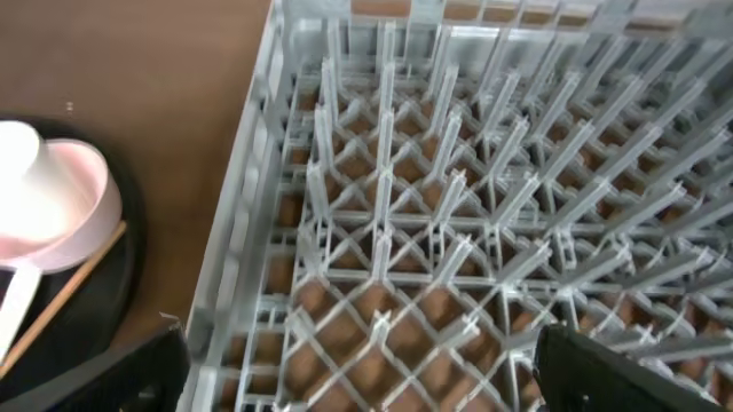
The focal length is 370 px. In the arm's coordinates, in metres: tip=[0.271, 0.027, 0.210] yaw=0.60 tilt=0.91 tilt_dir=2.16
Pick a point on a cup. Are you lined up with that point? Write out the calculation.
Cup: at (47, 204)
Spot straight below the gripper: (358, 379)
Gap right in the image ≈ -0.249 m
Gap up in the image ≈ 0.121 m
Image right, in the arm's axes = (cos(yaw), sin(yaw)) = (cos(0.60), sin(0.60)) = (0.825, 0.565)
Image up, in the arm's axes = (-sin(yaw), cos(yaw)) = (-0.565, 0.825)
Move = gap right × image right + gap up × image up = -0.249 × (0.825, 0.565) + 0.121 × (-0.565, 0.825) = (-0.274, -0.041) m
New position = tip + move = (0.271, 0.027) + (-0.274, -0.041) = (-0.003, -0.014) m
Distance to move = √((-0.274)² + (-0.041)²) = 0.277 m
Lined up (within 0.02 m)? 0.277 ≥ 0.02, so no
